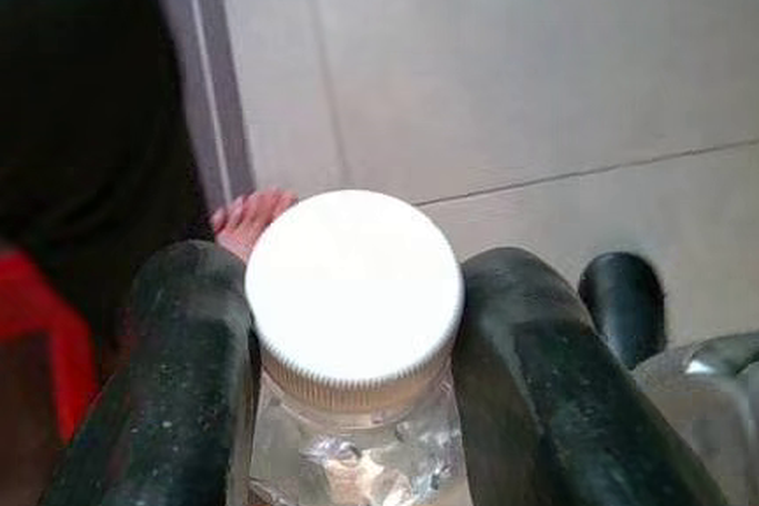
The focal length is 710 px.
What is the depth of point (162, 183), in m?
0.317
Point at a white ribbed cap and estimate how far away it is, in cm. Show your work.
Location: (355, 278)
Endpoints: (354, 190), (354, 412)
Size in the image = 412 - 190 = 222 px
True size: about 3.0 cm
Depth = focal length * true size / size in the image = 710 * 3.0 / 222 = 9.6 cm
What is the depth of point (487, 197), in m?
0.635
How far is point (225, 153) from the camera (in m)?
0.703
